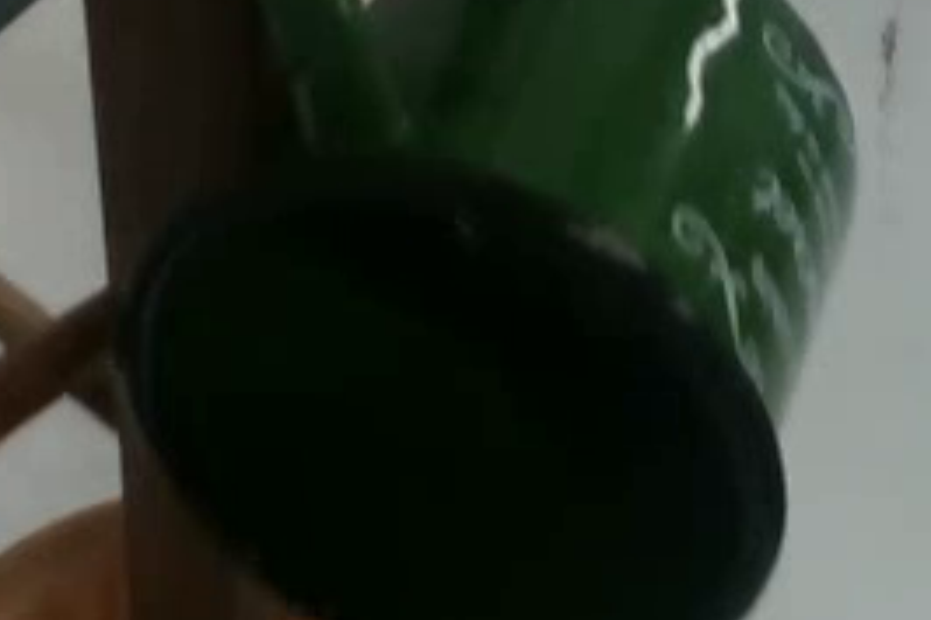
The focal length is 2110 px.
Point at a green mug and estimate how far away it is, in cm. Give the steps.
Location: (463, 373)
Edges: (265, 172), (799, 361)
Size in pixels = sqrt((799 - 265)**2 + (361 - 172)**2) = 566 px
Real size ~ 7.3 cm
Depth = focal length * real size / size in pixels = 2110 * 7.3 / 566 = 27.2 cm
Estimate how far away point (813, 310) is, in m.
0.294
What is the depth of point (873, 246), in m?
0.626
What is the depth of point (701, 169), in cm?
26.9
